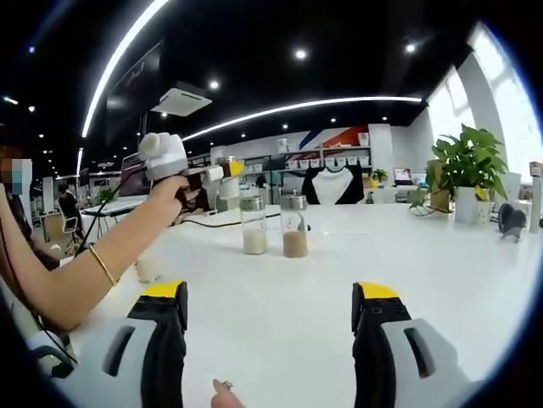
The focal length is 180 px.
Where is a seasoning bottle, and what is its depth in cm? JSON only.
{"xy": [293, 204], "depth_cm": 34.3}
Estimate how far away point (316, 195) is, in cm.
123.4
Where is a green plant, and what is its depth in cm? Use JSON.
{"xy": [379, 174], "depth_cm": 266.4}
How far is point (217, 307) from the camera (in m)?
0.202
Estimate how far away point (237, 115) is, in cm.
435.9
